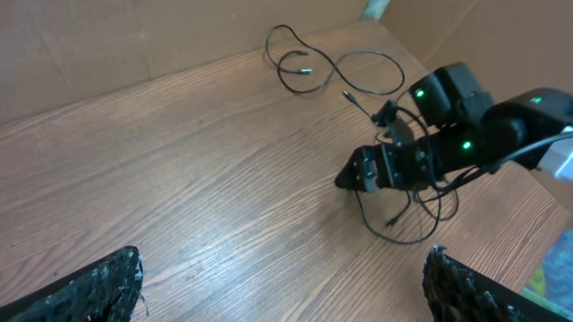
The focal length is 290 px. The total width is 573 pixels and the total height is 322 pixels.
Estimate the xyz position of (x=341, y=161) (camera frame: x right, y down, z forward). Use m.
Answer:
(0.121, 0.000, 0.654)

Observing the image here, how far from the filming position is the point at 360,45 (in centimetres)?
87.5

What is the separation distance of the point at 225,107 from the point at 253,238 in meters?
0.294

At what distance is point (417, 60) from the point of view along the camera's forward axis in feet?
3.002

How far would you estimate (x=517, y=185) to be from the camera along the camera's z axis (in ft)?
2.476

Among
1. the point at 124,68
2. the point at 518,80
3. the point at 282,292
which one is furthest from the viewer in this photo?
the point at 518,80

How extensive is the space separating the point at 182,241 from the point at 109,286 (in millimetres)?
447

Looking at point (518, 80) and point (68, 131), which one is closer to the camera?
point (68, 131)

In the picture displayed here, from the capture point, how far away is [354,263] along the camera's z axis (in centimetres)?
54.9

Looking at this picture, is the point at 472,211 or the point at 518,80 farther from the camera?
the point at 518,80

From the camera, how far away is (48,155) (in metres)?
0.504

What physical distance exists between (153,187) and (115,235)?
0.325 feet

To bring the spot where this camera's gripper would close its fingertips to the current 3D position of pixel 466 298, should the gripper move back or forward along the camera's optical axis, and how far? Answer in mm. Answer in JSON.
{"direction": "back", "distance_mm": 20}

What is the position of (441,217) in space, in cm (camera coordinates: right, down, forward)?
(34.5, 12.6, 64.6)

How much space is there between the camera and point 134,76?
0.602 m

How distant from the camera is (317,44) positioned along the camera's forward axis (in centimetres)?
82.7

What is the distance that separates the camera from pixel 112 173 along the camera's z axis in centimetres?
51.5

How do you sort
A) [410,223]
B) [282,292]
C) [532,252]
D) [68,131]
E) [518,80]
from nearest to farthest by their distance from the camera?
[282,292] → [68,131] → [410,223] → [532,252] → [518,80]

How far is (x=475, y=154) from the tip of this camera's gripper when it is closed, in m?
0.317

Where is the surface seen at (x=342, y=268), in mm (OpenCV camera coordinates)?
(102, 199, 538)

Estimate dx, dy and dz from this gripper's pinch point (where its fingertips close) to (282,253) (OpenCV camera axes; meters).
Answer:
(-0.008, 0.132, 0.429)

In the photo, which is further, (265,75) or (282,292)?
(265,75)

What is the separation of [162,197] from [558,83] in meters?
0.897

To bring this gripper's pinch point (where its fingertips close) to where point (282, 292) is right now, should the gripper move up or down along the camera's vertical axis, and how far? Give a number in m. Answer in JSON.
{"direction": "down", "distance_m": 0.190}

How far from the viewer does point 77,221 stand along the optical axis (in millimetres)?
466

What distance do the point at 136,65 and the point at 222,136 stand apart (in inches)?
8.73

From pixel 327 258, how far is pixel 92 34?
0.565 meters
